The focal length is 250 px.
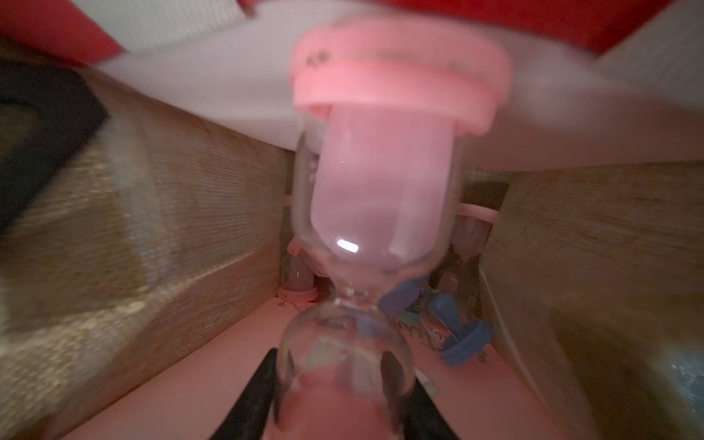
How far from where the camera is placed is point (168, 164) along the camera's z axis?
111 millimetres

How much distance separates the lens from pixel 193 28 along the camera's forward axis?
0.199ft

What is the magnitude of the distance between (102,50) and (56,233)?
57 millimetres

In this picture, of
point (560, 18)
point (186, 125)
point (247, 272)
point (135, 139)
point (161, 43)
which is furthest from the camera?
point (247, 272)

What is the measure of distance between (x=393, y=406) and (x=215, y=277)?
131mm

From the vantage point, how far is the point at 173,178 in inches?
4.51

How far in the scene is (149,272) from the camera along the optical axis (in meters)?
0.112

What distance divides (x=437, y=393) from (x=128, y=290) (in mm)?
185

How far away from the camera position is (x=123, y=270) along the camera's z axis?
0.101 meters

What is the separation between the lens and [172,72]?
3.20 inches

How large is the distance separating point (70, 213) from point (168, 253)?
0.048m

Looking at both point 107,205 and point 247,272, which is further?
point 247,272

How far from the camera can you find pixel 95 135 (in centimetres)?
7.5

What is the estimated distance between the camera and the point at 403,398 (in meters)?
0.069

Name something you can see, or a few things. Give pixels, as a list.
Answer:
- pink hourglass [380,171]

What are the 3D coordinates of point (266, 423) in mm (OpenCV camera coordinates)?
(-22, 57, 73)

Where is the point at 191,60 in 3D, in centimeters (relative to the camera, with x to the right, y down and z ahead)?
(-4.4, -4.4, 7.2)

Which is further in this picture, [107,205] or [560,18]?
[107,205]
